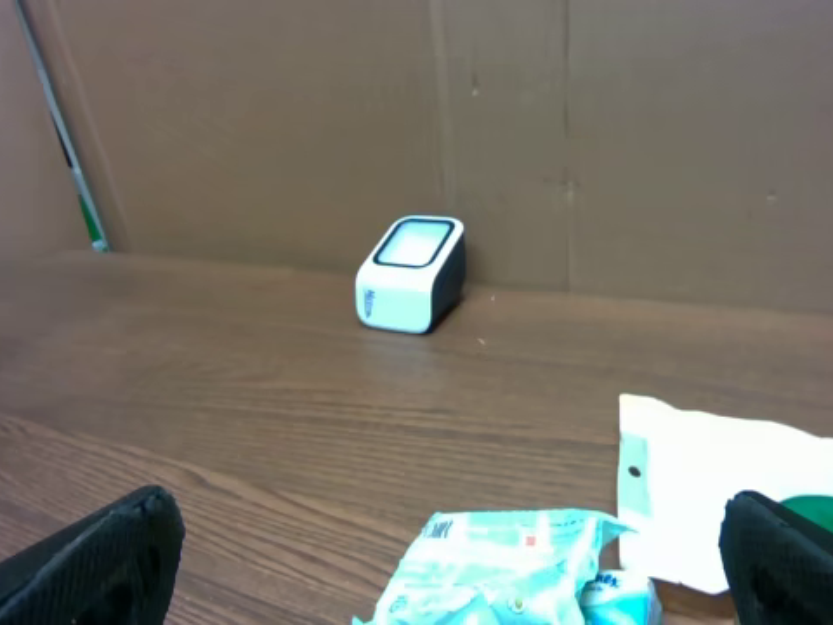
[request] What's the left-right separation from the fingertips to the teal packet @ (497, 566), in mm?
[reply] right 19
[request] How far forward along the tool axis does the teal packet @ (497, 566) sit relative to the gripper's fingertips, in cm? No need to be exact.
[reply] 12
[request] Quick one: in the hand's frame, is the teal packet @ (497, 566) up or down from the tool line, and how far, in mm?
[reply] down 145
